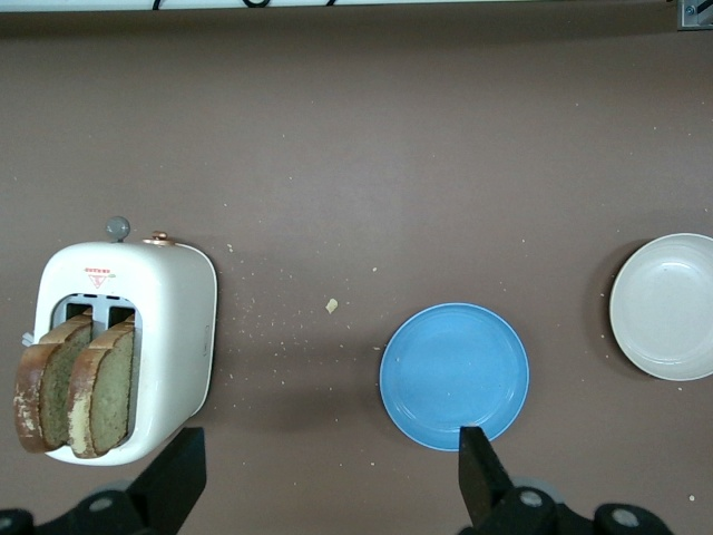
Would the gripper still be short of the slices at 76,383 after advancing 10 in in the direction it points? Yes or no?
No.

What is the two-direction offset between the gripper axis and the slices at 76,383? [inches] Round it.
9 in to the left, 2 in down.

